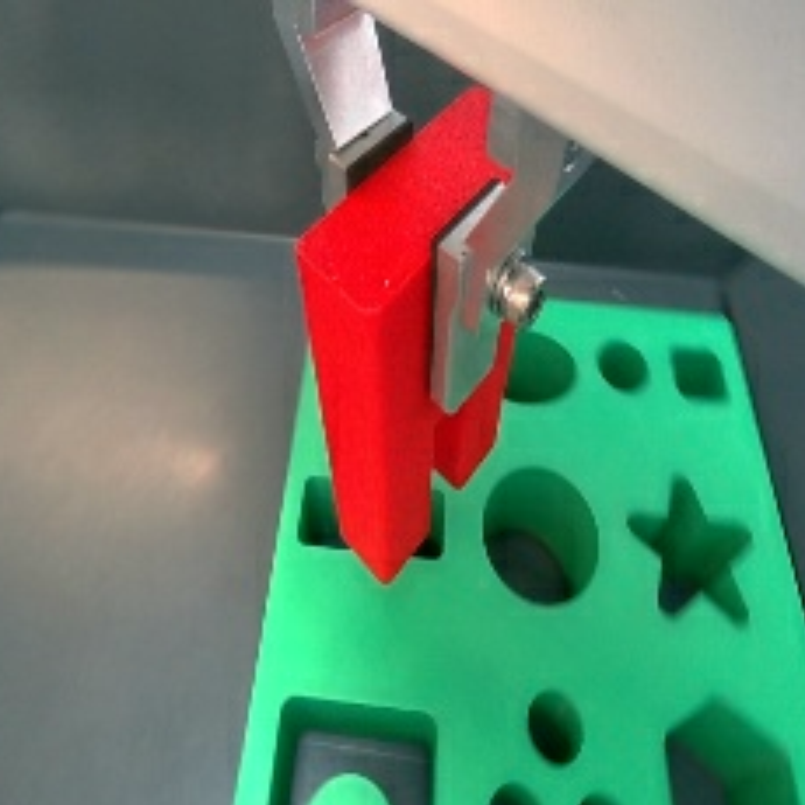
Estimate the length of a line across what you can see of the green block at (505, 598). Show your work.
Physical size ≈ 22.9 cm
Endpoints: (271, 598), (796, 598)
Apparent size = 796 - 271 = 525 px
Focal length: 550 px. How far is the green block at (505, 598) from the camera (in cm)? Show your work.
Depth = focal length · physical size / apparent size = 550 · 22.9 / 525 = 24.0 cm
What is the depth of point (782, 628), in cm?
23.1
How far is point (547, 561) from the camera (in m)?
0.295
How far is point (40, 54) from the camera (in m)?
0.334
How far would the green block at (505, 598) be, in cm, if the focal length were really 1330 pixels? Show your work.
Depth = focal length · physical size / apparent size = 1330 · 22.9 / 525 = 58.0 cm
